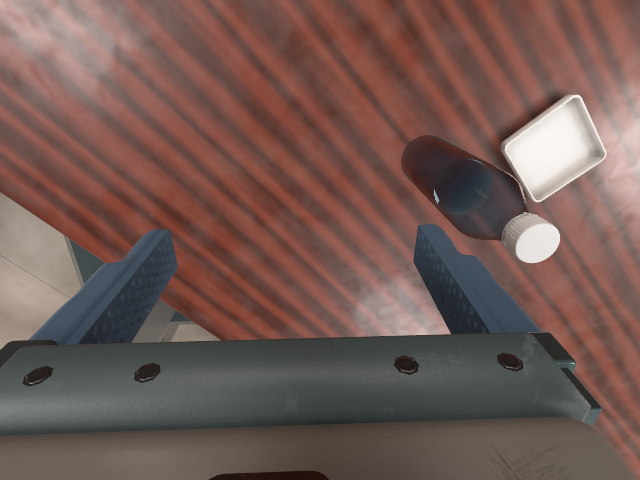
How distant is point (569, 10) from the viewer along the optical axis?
422mm

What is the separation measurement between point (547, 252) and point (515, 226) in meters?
0.029

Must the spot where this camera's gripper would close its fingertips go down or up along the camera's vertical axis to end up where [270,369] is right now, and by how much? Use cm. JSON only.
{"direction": "down", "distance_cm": 2.3}

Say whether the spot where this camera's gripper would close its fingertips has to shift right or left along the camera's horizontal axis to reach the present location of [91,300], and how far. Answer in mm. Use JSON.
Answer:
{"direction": "left", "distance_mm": 60}

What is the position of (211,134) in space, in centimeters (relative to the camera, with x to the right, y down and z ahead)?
(-14.4, -14.0, 46.9)

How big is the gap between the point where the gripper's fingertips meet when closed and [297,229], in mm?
371

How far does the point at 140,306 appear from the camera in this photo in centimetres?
12.9

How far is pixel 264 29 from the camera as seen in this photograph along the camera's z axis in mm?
419

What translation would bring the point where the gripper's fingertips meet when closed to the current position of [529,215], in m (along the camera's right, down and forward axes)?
(0.164, -0.021, 0.094)

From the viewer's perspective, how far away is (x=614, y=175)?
51.4 cm

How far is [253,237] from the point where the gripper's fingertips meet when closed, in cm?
38.4

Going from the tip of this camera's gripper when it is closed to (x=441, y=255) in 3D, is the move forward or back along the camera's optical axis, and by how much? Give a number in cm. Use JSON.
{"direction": "back", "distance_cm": 2.9}

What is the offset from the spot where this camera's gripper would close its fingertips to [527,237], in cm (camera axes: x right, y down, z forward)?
(15.7, -0.4, 8.4)

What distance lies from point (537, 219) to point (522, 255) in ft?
0.089

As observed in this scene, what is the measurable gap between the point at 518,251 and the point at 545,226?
2.4cm

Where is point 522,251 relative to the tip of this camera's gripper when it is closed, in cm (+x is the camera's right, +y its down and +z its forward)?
(15.6, 0.5, 8.9)

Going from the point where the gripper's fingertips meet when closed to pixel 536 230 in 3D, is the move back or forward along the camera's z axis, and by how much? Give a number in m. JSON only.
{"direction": "forward", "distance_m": 0.082}

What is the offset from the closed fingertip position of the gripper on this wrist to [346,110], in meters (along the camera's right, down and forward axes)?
(0.046, -0.172, 0.299)

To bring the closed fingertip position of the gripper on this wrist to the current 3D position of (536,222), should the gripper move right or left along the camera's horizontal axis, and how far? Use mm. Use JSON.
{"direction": "right", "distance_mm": 162}

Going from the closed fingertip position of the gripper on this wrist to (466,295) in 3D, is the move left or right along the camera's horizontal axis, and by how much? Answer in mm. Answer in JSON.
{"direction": "right", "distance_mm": 58}
